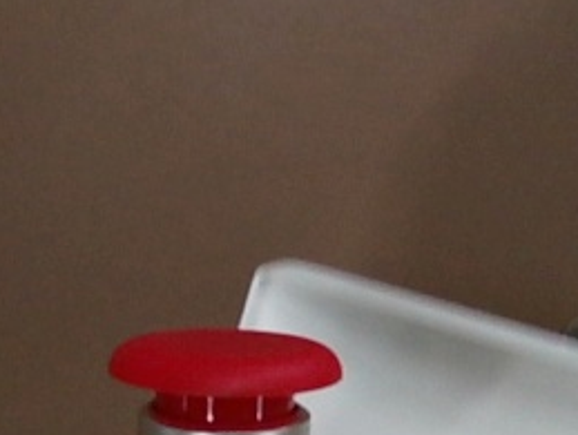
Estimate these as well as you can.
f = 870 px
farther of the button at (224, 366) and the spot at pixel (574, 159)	spot at pixel (574, 159)
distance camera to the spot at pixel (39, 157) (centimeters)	39.5
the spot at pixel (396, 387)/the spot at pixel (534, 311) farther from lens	spot at pixel (534, 311)
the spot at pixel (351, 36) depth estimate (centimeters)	40.7
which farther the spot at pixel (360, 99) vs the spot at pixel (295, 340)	spot at pixel (360, 99)
